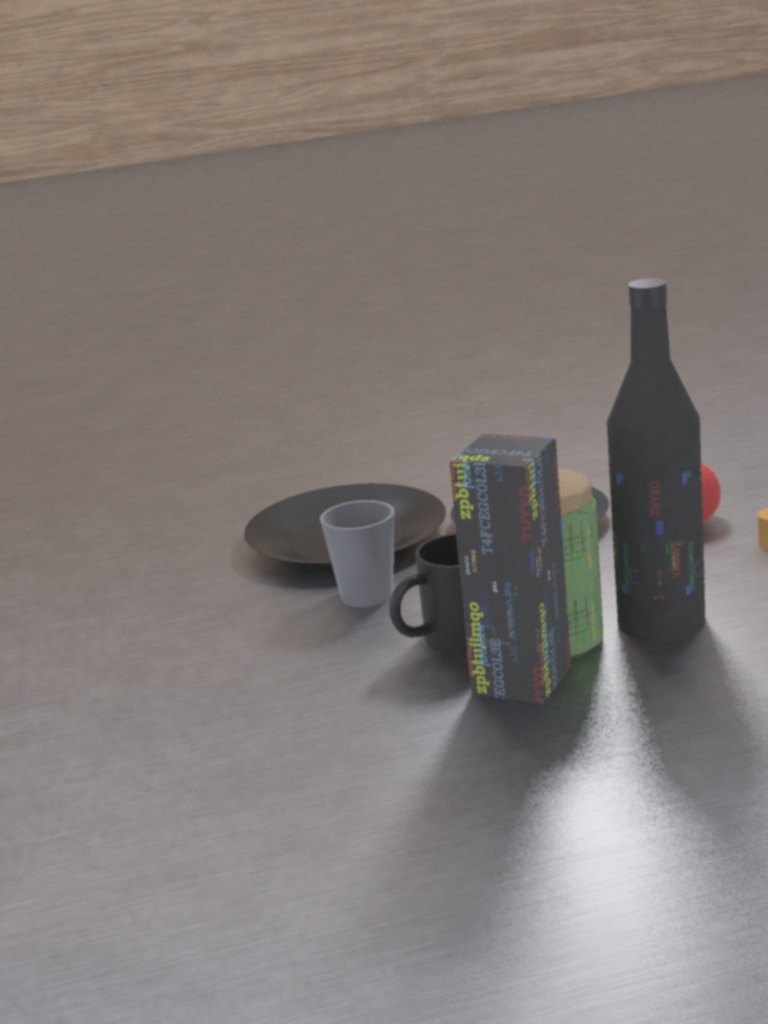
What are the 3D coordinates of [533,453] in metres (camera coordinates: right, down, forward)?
(0.114, -0.045, 1.121)

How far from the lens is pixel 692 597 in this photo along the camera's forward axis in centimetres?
124.0

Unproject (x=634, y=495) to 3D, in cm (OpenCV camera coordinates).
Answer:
(20.5, -1.4, 120.5)

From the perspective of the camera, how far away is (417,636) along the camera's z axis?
1.266 m

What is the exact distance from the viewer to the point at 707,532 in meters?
1.448

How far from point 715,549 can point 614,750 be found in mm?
372

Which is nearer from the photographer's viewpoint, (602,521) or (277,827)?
(277,827)

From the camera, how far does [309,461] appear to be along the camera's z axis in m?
1.765

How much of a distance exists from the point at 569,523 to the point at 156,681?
0.385m

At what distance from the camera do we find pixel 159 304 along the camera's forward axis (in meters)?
2.623

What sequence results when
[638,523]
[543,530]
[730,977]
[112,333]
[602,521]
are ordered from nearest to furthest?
[730,977], [543,530], [638,523], [602,521], [112,333]

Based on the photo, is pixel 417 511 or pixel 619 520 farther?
pixel 417 511

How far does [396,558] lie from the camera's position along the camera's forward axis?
147.0cm

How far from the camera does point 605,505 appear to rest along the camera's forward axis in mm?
1492

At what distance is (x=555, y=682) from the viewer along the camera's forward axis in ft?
3.909

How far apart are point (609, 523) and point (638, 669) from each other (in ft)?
1.018

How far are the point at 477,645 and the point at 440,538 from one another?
0.149 metres
